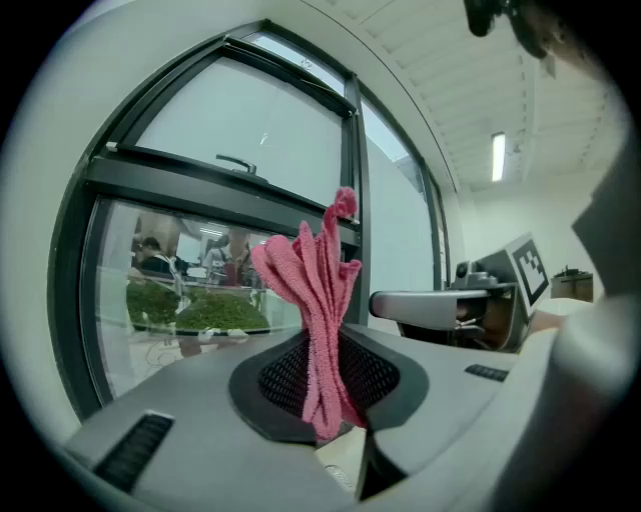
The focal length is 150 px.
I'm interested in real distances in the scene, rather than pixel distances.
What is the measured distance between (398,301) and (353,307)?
501 millimetres

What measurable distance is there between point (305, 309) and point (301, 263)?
1.17 inches

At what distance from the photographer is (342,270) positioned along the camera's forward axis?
10.2 centimetres

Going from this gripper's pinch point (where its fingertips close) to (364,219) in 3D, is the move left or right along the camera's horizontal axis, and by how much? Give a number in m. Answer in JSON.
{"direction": "right", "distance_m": 0.171}

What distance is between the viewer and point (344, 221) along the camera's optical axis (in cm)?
57.5

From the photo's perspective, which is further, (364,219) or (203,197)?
(364,219)

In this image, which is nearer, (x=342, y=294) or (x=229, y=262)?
(x=342, y=294)

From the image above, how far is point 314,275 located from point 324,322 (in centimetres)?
3.0

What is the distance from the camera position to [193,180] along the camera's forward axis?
26.8cm

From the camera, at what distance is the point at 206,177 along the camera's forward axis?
29.4 cm

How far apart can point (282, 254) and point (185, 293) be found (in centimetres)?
41.0

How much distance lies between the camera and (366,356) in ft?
0.22

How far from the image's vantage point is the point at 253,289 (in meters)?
0.43

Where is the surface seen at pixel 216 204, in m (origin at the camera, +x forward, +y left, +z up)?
(0.303, 0.245, 0.116)

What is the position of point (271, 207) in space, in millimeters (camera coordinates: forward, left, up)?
(391, 136, 127)

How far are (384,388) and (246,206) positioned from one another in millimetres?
409

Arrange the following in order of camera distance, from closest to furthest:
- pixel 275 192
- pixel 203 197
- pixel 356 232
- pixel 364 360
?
pixel 364 360 < pixel 203 197 < pixel 275 192 < pixel 356 232

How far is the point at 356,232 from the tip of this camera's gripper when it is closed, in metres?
0.53

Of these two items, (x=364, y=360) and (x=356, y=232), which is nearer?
(x=364, y=360)

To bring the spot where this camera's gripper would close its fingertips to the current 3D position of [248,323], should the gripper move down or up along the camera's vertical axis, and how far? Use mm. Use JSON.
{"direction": "down", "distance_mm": 152}

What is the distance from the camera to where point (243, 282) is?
414mm

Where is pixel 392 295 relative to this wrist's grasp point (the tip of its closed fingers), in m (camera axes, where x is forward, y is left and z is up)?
(0.011, -0.052, 0.018)

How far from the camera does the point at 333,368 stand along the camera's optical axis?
0.267 feet

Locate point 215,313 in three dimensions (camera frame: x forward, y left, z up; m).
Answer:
(0.348, 0.289, -0.163)

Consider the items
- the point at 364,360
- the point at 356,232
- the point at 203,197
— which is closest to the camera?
the point at 364,360

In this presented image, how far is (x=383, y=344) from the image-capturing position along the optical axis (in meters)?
0.07
